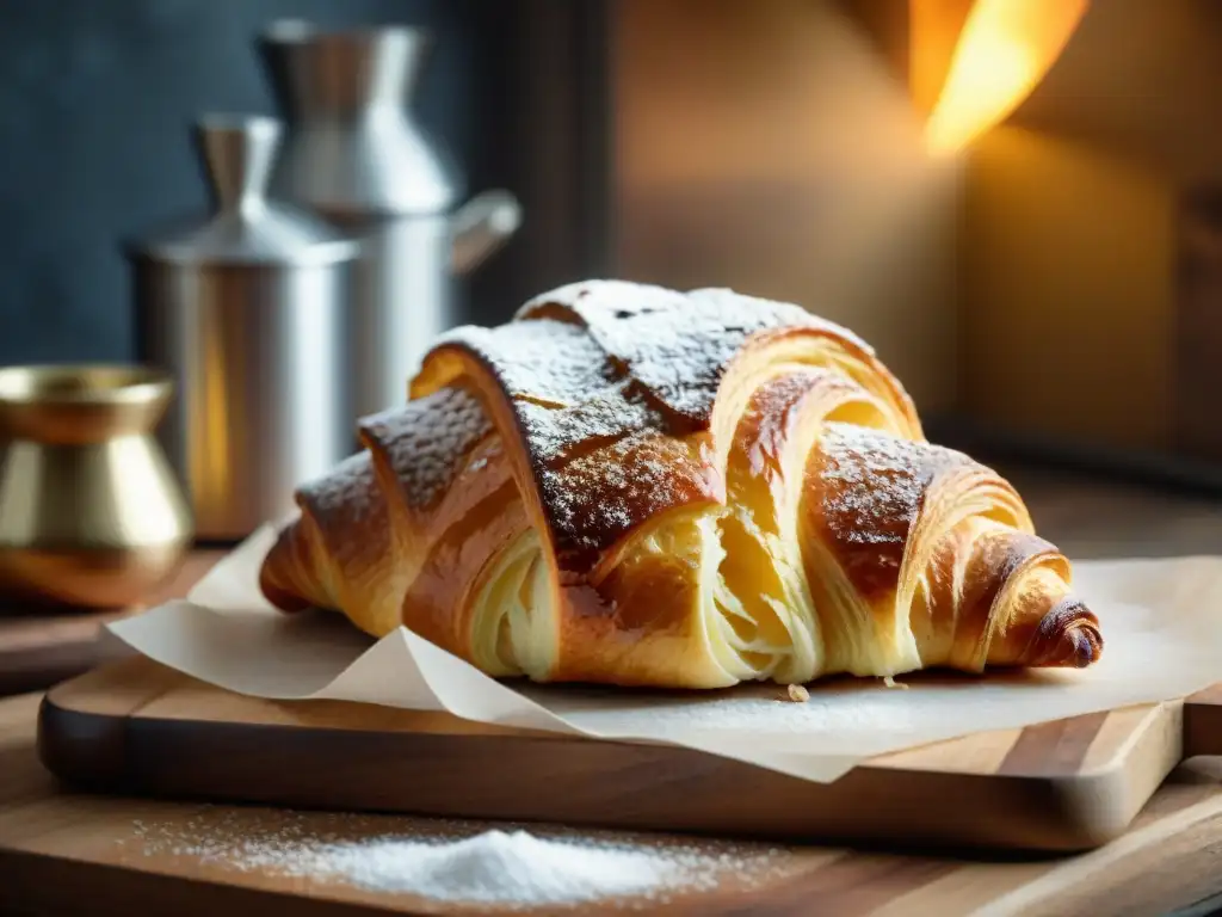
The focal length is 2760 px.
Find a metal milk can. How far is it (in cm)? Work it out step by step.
Position in the image: (380, 190)
Edges: (333, 32), (406, 395)
Apparent size = sqrt((406 - 333)^2 + (395 - 32)^2) = 370 px
Real size: about 11.7 cm
Depth = focal length * real size / apparent size = 2760 * 11.7 / 370 = 87.3 cm
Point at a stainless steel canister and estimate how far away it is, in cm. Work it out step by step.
Position in the image: (246, 336)
Edges: (235, 118), (257, 525)
Apparent size = sqrt((257 - 235)^2 + (525 - 118)^2) = 408 px
Real size: about 12.1 cm
Depth = focal length * real size / apparent size = 2760 * 12.1 / 408 = 81.9 cm
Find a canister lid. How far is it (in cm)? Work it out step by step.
Position in the image: (246, 208)
Edges: (197, 142), (337, 262)
Apparent size = sqrt((337 - 197)^2 + (262 - 142)^2) = 184 px
Real size: about 5.4 cm
Depth = focal length * real size / apparent size = 2760 * 5.4 / 184 = 81.0 cm
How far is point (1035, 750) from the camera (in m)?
0.59
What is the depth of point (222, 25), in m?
0.93
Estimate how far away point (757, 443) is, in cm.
64.4
